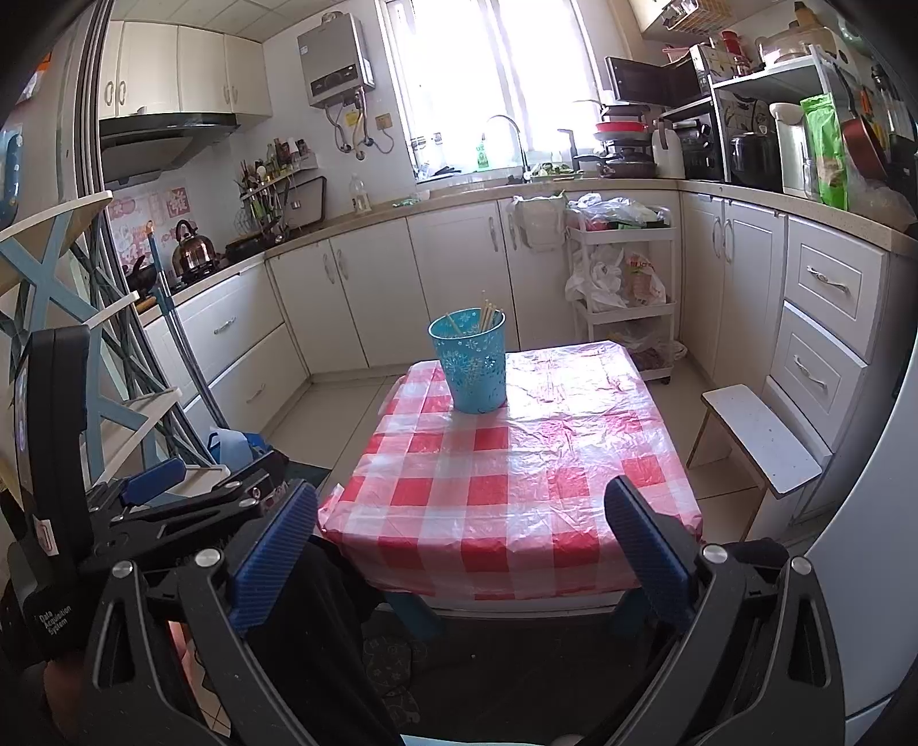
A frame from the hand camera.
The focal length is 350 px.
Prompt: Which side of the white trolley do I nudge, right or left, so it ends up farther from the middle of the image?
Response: left

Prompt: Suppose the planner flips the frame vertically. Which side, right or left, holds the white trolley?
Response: right

